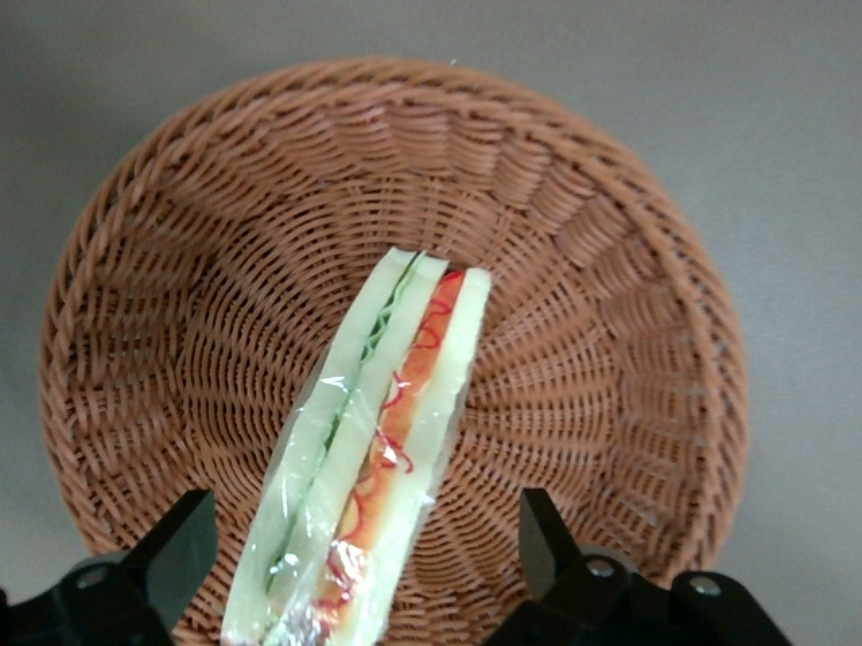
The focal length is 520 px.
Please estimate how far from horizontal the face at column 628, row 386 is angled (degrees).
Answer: about 58 degrees
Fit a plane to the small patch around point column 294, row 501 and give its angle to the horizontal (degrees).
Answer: about 38 degrees
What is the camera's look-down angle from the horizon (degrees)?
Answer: about 77 degrees
